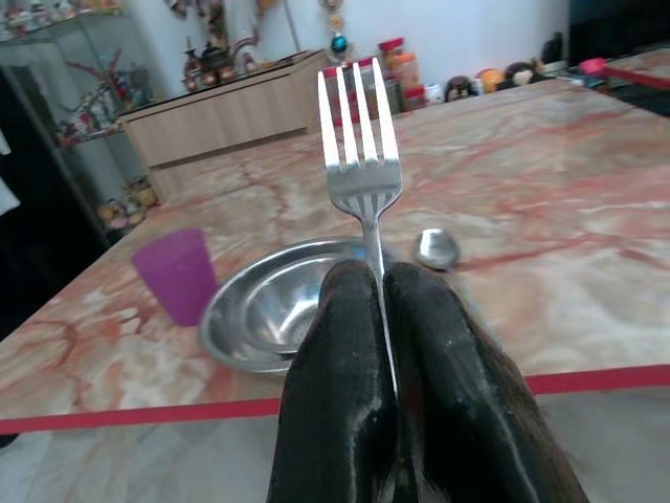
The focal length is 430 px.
Prompt: What's the depth of the spot at pixel column 82, row 276 in this frame? (Unit: centimetres) Don't use digits.
Response: sixty-four centimetres

Prompt: How far does the camera sit from the spot at pixel column 559, row 316? (Unit: centimetres) Don't use digits.
Response: thirty-one centimetres

Prompt: How far does the camera sit from the spot at pixel column 558, row 340? (Unit: centimetres) Don't use digits.
Response: twenty-nine centimetres

Prompt: Report the depth value at the spot at pixel column 370, row 303. (Unit: centimetres) Don't use digits.
Response: seven centimetres

Prompt: When you look at this picture and think about how far things are from the camera, which would you say is nearer, the spot at pixel column 201, row 275 or the spot at pixel column 342, row 314?
Response: the spot at pixel column 342, row 314

Prompt: What's the z-distance of the spot at pixel column 635, row 215 from the camera? (Unit: centimetres) Don't use digits.
Response: thirty-nine centimetres

Prompt: how far is the spot at pixel column 342, row 314 from the spot at pixel column 558, row 340 in real life
(Unit: centimetres) Don't use digits.
Response: twenty-seven centimetres

Prompt: Find the real distance, not the image one, between the spot at pixel column 82, row 276 and the spot at pixel column 635, row 215. (Unit: centimetres) Don't use digits.
Response: seventy-one centimetres

